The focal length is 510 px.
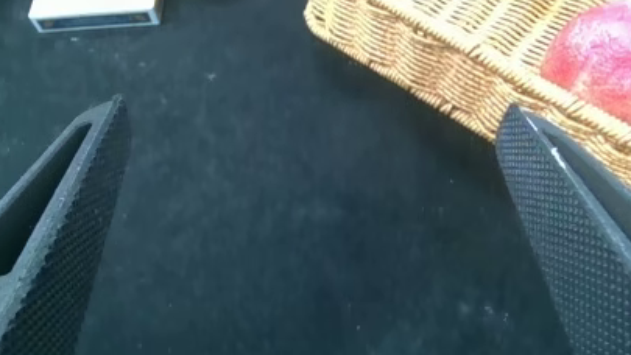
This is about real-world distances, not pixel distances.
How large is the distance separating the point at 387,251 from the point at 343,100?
104 mm

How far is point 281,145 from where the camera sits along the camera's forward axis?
320 millimetres

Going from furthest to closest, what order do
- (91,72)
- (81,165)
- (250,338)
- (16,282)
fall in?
(91,72) > (250,338) > (81,165) > (16,282)

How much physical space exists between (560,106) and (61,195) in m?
0.237

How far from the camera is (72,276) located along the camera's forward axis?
92 mm

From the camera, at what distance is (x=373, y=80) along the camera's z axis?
34.0 centimetres

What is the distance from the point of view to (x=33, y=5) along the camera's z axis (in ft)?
1.166

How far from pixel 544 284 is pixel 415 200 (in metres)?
0.079

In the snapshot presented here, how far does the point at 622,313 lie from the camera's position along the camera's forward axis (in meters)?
0.078

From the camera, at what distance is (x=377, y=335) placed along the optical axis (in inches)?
10.66

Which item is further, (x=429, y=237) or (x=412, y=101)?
(x=412, y=101)

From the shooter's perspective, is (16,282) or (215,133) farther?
(215,133)

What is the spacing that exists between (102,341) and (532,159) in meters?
0.248

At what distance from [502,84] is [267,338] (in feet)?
0.602

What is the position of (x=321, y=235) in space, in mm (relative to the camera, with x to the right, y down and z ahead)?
(3, 33, 294)

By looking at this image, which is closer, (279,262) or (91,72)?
(279,262)

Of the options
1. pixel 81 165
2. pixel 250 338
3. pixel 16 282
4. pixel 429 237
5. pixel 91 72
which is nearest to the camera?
pixel 16 282

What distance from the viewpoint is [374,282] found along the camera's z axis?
0.283 meters

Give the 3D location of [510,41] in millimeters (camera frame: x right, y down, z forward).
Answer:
(131, -93, 348)

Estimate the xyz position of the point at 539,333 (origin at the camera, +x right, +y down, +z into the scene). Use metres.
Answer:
(0.113, 0.079, 0.271)

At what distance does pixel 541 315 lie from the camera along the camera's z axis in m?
0.275

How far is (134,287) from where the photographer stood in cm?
28.3

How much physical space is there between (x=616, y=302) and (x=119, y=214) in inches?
10.87
